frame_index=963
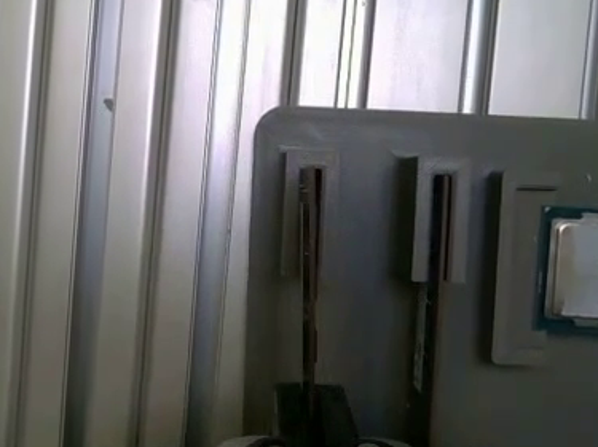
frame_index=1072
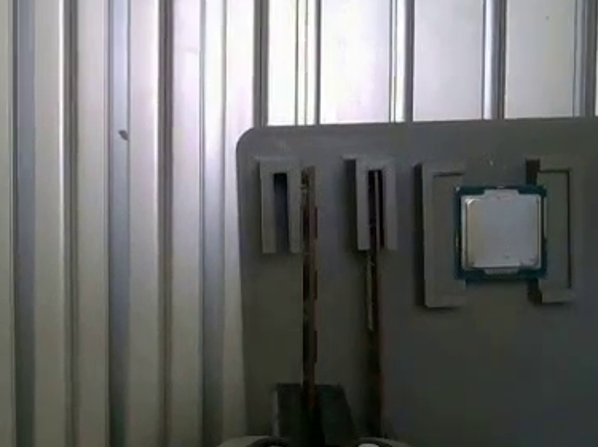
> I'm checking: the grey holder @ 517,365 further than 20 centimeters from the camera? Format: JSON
{"answer": true}
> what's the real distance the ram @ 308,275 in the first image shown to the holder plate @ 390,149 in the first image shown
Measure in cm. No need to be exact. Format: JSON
{"answer_cm": 5}
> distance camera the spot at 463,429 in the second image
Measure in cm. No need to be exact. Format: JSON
{"answer_cm": 27}
